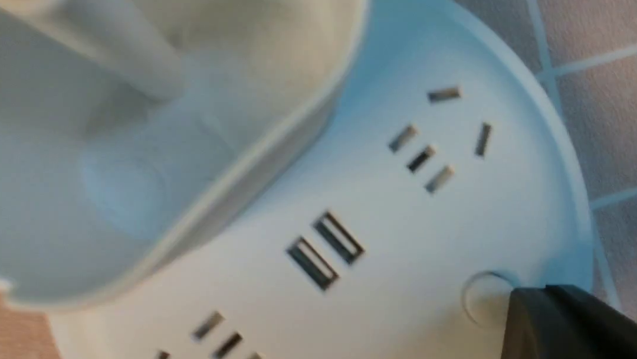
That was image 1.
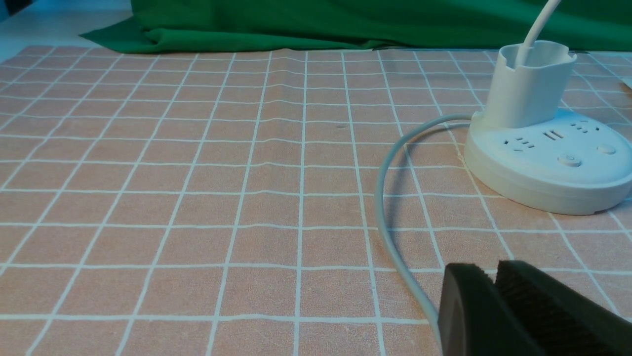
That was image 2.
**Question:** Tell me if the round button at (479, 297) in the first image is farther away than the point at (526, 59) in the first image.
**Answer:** No

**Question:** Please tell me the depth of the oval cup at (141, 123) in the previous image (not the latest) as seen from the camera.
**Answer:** Roughly 4.6 inches from the viewpoint.

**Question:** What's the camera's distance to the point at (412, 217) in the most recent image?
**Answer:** It's 13.3 inches away.

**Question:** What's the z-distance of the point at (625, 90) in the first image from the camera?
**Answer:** Maybe 5.6 inches.

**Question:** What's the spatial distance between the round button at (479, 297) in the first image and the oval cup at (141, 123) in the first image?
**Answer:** My estimate is 3.2 inches.

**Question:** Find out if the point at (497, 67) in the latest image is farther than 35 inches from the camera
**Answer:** No

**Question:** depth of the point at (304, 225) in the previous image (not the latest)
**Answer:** It's about 4.4 inches away.

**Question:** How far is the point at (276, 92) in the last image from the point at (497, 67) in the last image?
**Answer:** Straight line: 9.2 inches.

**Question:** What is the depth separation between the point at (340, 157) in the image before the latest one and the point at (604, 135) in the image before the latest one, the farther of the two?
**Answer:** 1.1 inches.

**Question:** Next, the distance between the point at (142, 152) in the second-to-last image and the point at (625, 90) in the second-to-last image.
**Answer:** It comes to 4.9 inches.

